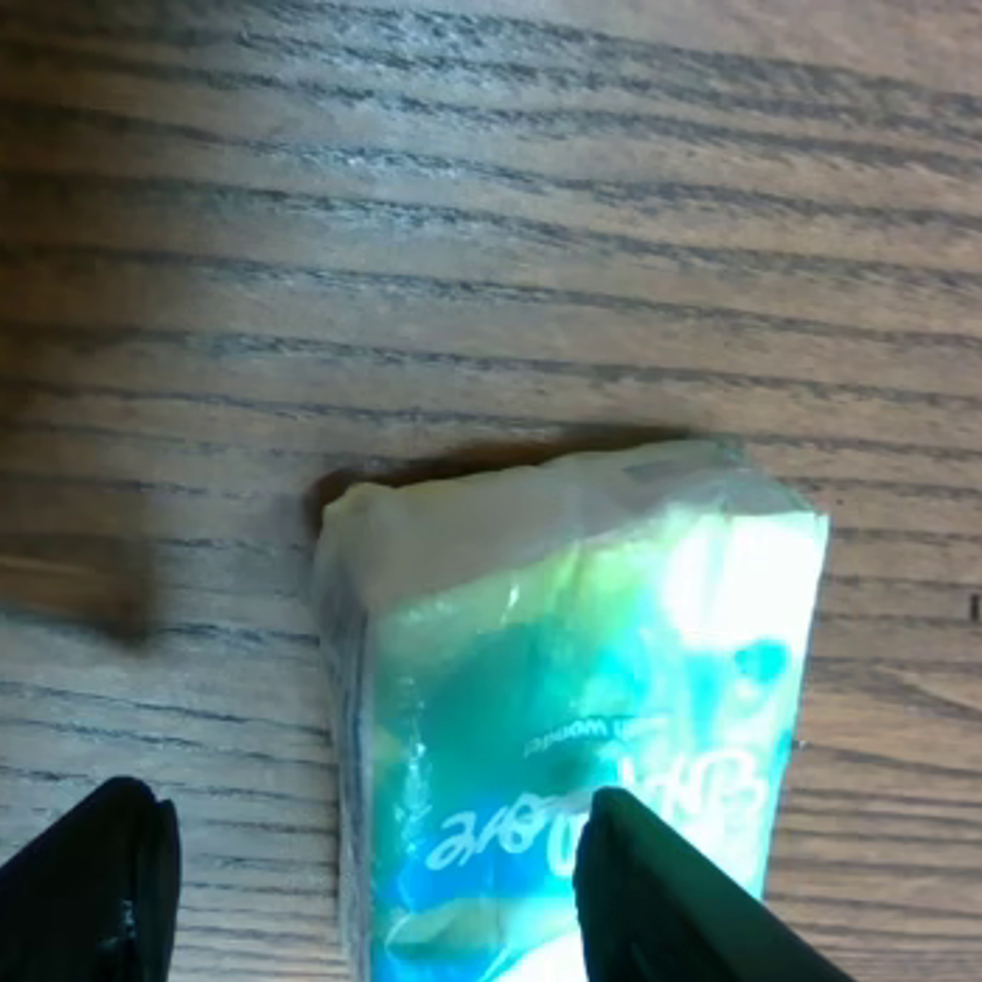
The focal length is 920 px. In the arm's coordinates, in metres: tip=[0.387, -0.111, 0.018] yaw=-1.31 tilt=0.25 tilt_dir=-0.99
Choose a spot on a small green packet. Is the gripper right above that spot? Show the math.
Small green packet: pixel (568, 601)
Where the gripper would land: (358, 829)
Error right in the image ≈ 0.022 m
Error up in the image ≈ 0.024 m
Image right, in the arm's axes = (cos(yaw), sin(yaw)) = (cos(-1.31), sin(-1.31)) = (0.258, -0.966)
Image up, in the arm's axes = (-sin(yaw), cos(yaw)) = (0.966, 0.258)
Move = error right × image right + error up × image up = 0.022 × (0.258, -0.966) + 0.024 × (0.966, 0.258) = (0.029, -0.015) m
Goal = tip + move = (0.387, -0.111) + (0.029, -0.015) = (0.416, -0.126) m
Length of the move = √(0.029² + (-0.015)²) = 0.033 m
Lined up (within 0.02 m)? 0.033 ≥ 0.02, so no
